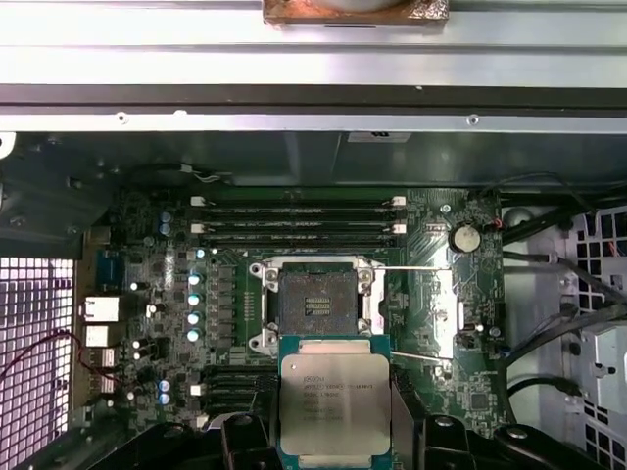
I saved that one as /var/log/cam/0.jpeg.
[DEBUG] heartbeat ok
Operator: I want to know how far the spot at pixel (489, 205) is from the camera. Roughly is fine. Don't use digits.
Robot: thirty centimetres
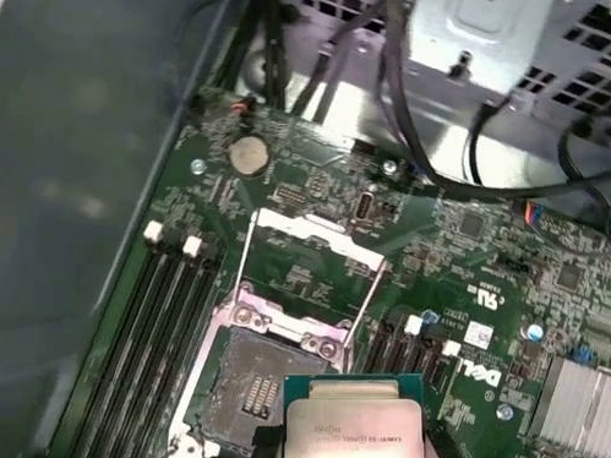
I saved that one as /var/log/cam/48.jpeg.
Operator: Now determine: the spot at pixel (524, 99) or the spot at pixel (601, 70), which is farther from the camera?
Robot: the spot at pixel (524, 99)
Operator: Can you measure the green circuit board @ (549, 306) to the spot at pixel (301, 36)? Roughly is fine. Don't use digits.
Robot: twenty centimetres
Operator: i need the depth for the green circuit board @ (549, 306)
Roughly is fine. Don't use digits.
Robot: twenty-five centimetres
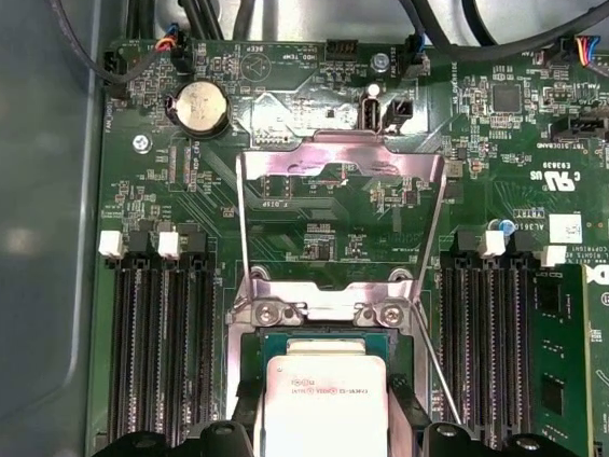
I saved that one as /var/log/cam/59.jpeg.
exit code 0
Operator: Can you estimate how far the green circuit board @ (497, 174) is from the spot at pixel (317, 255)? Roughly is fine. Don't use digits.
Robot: eight centimetres
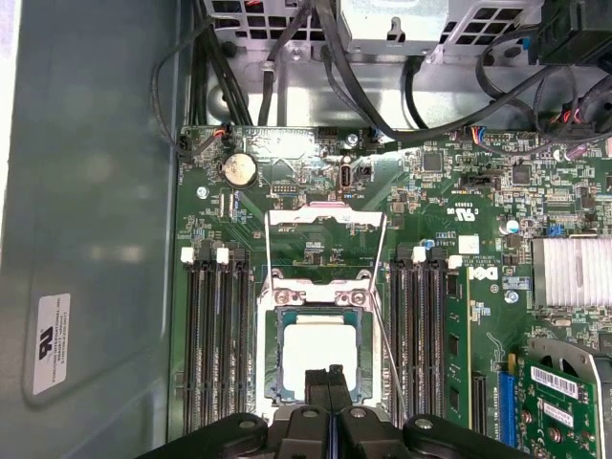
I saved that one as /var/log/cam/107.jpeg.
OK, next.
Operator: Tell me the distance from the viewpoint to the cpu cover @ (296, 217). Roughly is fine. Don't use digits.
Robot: twenty-four centimetres
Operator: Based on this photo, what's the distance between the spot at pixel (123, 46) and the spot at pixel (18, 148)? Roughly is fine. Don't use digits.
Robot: nine centimetres
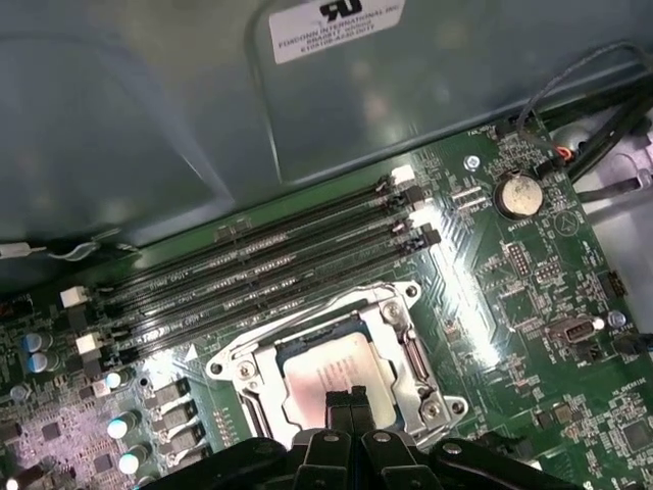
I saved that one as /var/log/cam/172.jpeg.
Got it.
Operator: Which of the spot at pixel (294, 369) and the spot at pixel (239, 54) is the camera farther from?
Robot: the spot at pixel (294, 369)
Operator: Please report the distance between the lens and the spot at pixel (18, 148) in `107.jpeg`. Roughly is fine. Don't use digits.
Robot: eleven centimetres
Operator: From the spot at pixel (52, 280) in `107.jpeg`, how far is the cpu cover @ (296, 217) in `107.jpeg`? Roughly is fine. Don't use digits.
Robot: fourteen centimetres
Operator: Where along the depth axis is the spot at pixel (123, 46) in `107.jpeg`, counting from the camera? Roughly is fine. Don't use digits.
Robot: seventeen centimetres
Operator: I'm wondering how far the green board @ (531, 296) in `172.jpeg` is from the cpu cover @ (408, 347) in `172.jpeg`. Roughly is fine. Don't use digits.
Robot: seven centimetres
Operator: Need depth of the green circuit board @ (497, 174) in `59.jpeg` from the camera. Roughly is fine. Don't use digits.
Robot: seventeen centimetres
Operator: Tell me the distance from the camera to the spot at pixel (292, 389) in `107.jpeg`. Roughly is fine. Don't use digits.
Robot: twenty-two centimetres
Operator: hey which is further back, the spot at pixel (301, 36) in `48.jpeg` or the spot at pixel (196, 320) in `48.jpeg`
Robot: the spot at pixel (301, 36) in `48.jpeg`
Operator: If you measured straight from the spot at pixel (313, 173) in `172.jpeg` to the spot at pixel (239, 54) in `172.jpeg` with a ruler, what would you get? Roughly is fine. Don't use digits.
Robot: ten centimetres
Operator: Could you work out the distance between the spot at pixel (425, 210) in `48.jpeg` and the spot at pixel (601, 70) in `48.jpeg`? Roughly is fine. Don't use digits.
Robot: eleven centimetres
